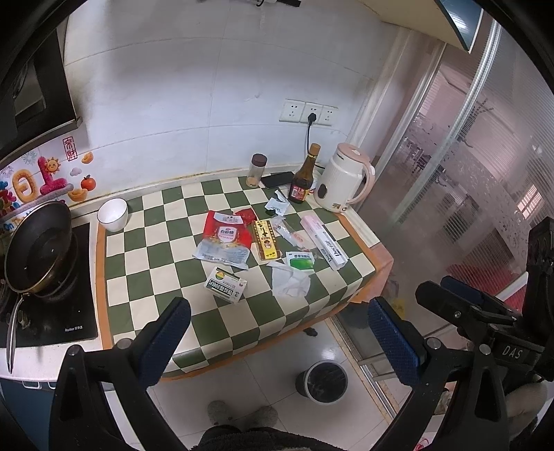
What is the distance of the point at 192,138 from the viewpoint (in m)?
0.598

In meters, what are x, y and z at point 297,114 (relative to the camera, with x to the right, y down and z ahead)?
(0.074, -0.470, 0.713)

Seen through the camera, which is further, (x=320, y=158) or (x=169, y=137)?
(x=320, y=158)

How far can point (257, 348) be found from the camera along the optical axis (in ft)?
1.950

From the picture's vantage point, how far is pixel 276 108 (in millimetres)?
650

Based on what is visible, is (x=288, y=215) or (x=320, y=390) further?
(x=320, y=390)

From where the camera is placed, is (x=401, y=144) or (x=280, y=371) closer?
(x=401, y=144)

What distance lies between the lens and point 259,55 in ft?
1.498

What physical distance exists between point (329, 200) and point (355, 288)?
0.341m

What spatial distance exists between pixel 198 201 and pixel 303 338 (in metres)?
1.031

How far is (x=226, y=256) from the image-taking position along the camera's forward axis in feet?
1.885

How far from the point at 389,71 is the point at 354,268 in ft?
2.479

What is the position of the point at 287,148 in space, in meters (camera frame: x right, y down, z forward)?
(0.037, -0.376, 0.842)

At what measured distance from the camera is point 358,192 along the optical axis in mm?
812

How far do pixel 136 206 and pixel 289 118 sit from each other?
2.097 feet

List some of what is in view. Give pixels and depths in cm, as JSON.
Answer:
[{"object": "counter", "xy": [222, 326], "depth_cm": 45.5}]

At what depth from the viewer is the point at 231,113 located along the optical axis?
595 millimetres

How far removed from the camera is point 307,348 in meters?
1.194
